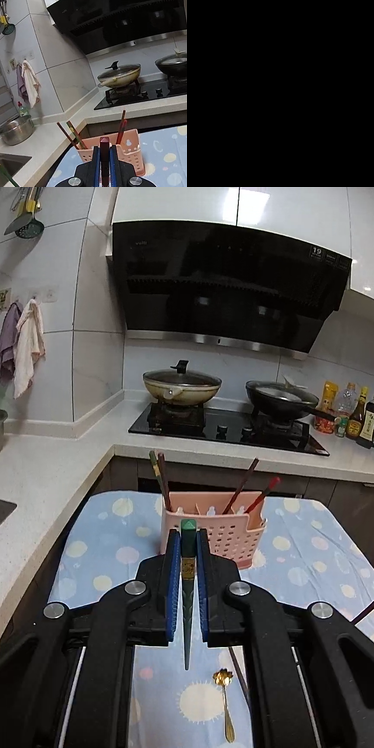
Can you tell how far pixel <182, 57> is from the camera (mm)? 861
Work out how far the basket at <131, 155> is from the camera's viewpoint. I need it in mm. 407
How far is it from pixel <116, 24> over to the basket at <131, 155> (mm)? 974
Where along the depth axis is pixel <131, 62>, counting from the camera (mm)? 1295
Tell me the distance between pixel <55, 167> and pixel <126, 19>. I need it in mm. 1047
